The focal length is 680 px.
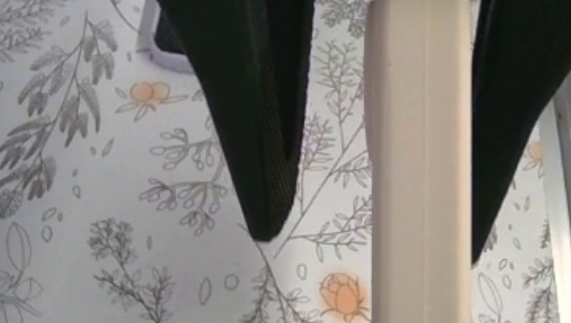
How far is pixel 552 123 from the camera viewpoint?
362mm

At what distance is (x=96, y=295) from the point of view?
0.959 feet

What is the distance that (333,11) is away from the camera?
376mm

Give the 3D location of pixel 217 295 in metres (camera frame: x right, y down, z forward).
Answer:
(-0.027, 0.056, 0.298)

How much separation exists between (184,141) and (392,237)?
0.842 feet

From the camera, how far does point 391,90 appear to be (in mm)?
79

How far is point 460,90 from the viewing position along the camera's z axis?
7.8 centimetres

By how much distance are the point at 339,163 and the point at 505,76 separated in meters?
0.242

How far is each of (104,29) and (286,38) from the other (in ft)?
0.809

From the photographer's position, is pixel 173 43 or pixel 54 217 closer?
pixel 54 217

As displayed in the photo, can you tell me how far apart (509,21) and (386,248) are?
0.111 feet

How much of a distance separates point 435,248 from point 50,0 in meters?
0.319

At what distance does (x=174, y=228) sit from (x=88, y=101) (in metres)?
0.074

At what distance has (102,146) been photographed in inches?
12.70

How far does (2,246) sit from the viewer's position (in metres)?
0.297

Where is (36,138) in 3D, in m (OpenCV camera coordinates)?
(-0.107, -0.011, 0.321)

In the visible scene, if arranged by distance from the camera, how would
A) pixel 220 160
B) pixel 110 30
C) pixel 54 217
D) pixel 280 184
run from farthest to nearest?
pixel 110 30
pixel 220 160
pixel 54 217
pixel 280 184

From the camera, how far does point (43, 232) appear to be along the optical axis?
0.990 feet

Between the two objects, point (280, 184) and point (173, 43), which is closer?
point (280, 184)

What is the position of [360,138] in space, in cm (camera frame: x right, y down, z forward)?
(3.8, -1.2, 34.1)

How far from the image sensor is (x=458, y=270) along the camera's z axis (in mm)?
78

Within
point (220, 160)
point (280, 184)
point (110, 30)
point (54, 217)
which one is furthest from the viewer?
point (110, 30)
